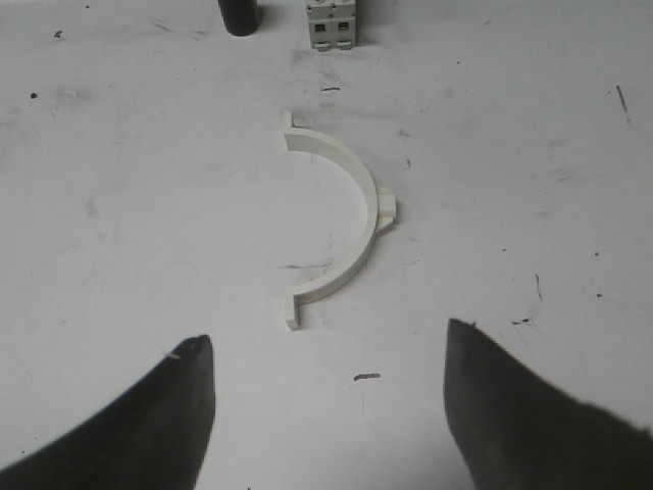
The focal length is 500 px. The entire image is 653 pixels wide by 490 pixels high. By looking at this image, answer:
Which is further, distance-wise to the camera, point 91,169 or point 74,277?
point 91,169

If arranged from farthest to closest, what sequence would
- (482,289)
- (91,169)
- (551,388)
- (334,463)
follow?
(91,169) > (482,289) > (334,463) > (551,388)

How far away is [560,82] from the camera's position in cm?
37.3

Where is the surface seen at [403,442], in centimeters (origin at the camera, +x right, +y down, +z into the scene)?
(4.4, 11.5, 27.7)

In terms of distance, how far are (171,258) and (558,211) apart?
255 millimetres

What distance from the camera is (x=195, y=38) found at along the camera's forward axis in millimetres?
414

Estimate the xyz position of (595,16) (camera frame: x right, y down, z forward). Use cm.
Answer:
(21.4, -17.0, 39.8)

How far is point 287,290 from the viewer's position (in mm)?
299

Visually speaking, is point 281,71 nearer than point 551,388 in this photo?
No

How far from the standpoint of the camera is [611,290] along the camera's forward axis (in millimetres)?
306

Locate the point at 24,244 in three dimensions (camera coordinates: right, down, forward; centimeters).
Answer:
(-20.2, 0.8, 34.3)

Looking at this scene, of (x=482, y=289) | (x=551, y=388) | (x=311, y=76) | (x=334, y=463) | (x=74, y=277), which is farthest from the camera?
(x=311, y=76)

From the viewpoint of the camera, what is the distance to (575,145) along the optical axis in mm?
350

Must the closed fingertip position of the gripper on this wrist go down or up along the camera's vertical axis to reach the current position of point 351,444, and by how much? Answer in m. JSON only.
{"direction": "down", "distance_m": 0.084}

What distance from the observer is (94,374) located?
30.4 centimetres

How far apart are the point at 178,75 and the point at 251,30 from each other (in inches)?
2.75

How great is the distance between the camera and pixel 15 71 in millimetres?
411

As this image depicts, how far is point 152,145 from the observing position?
14.64 inches

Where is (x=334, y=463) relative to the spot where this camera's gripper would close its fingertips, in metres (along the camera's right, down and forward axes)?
(0.003, 0.093, 0.158)

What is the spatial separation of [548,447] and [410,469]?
0.225m

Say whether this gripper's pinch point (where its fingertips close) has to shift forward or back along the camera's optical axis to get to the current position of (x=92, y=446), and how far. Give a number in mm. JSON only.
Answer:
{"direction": "back", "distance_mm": 45}

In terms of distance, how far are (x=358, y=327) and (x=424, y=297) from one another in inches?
1.78

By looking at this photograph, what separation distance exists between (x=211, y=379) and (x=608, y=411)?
25.4 cm

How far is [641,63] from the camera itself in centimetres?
37.6

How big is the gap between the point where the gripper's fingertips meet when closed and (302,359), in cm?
18.9

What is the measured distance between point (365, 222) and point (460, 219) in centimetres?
6.2

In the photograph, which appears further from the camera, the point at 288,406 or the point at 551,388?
the point at 288,406
